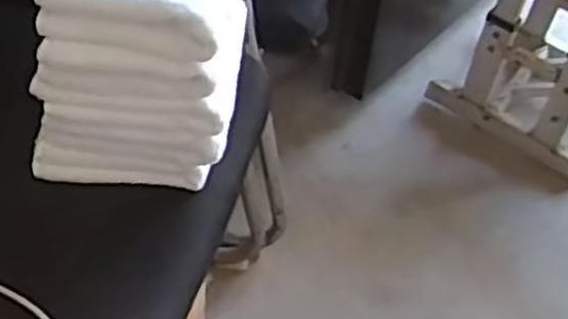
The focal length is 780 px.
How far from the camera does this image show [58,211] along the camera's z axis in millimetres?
1205

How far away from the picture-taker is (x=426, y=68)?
4.949 feet

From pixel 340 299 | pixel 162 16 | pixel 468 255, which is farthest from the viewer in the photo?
pixel 468 255

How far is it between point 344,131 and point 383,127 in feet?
0.246

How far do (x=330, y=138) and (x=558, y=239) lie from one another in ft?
1.404

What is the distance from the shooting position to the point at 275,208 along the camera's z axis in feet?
3.830

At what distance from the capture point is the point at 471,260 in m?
1.331

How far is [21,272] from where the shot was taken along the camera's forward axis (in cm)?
119.5

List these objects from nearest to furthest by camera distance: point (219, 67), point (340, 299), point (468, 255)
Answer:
1. point (219, 67)
2. point (340, 299)
3. point (468, 255)

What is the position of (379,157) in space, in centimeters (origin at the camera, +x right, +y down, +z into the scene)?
(17.4, -0.3, 143.7)

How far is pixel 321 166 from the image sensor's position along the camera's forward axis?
4.663 feet

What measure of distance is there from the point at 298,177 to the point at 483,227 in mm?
332

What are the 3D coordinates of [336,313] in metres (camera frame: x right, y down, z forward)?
(0.079, 0.232, 1.186)

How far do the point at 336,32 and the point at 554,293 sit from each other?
0.578 meters

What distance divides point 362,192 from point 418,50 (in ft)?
0.991

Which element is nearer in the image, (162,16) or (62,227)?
(162,16)

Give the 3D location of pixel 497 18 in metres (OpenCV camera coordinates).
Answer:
(0.360, -0.239, 1.321)

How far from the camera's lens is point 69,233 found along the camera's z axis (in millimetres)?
1206

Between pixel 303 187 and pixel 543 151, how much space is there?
0.439m

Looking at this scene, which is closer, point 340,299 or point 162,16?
point 162,16

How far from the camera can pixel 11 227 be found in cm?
119.1

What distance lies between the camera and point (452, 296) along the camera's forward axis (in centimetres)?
129.6

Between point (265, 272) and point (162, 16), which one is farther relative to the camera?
point (265, 272)
